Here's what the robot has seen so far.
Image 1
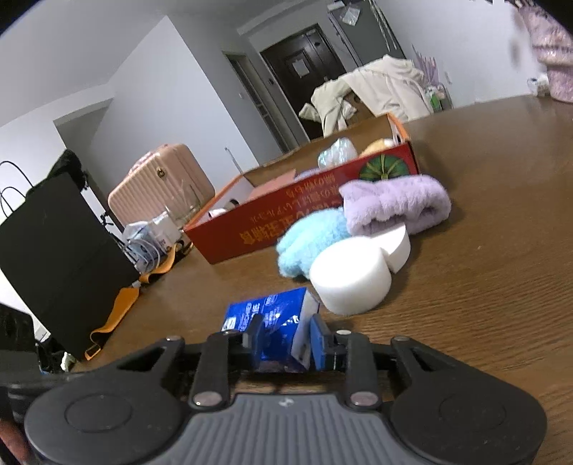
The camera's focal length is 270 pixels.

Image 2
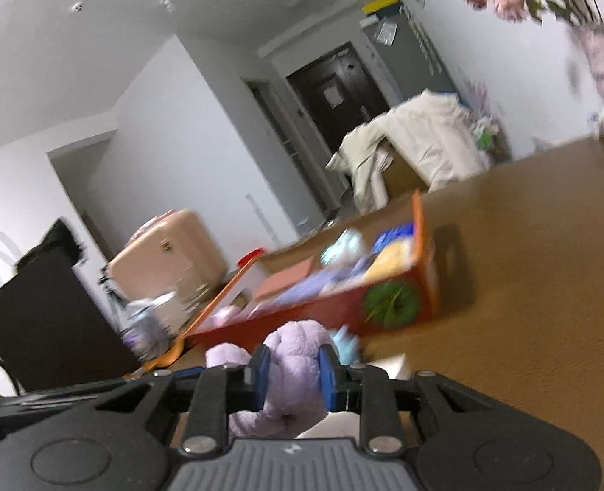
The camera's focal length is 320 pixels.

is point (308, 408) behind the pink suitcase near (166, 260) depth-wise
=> no
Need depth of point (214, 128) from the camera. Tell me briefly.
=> Point (214, 128) sits about 112.3 inches away.
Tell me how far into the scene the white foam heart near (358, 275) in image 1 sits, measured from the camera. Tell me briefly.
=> Roughly 7.0 inches.
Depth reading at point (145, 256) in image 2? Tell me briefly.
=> I'd say 29.6 inches.
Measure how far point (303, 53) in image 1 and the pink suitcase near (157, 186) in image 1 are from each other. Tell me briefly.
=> Best guess: 175.4 inches.
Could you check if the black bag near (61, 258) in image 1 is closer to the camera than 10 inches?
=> no
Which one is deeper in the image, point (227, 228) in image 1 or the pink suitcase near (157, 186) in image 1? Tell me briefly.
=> The pink suitcase near (157, 186) in image 1 is further away.
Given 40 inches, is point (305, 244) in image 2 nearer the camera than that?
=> yes
